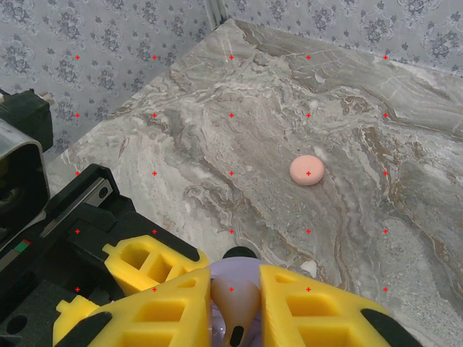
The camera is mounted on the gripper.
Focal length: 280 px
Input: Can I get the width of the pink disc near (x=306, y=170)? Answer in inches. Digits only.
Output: 1.9
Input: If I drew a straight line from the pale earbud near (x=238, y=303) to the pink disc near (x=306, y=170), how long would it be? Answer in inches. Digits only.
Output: 13.6
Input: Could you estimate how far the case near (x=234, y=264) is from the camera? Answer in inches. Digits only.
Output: 3.9
